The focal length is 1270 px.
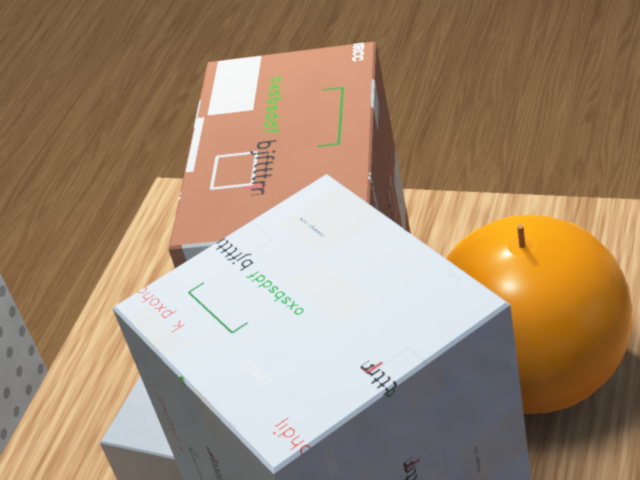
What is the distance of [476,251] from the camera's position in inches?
19.49

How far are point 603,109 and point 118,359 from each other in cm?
125.9

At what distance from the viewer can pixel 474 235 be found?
1.663 feet

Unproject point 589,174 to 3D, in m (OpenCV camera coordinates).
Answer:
(0.348, -0.085, 1.636)

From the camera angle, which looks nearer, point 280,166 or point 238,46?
point 280,166

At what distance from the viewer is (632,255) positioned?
579 mm

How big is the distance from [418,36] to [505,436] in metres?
1.663

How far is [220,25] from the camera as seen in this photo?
2074 millimetres

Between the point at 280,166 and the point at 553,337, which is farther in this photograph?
the point at 553,337

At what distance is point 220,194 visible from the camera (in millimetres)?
403

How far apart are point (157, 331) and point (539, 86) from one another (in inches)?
60.71

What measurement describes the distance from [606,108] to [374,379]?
4.943 ft

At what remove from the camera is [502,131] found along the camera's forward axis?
1.735m

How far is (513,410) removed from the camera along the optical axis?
1.051 ft

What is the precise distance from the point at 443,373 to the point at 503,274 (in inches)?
7.59

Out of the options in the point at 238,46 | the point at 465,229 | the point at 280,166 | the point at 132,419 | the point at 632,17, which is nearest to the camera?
the point at 280,166

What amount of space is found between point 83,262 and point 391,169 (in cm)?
127.8

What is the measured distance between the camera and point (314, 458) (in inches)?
11.01

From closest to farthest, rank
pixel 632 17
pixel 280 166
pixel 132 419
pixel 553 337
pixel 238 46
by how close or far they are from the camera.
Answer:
pixel 280 166 → pixel 553 337 → pixel 132 419 → pixel 632 17 → pixel 238 46

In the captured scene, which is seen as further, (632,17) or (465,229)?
(632,17)

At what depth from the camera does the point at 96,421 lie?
564 millimetres

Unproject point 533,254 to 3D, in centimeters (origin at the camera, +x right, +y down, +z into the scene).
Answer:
(8.2, 0.6, 48.4)

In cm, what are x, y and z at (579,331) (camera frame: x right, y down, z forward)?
(9.7, 3.4, 47.5)
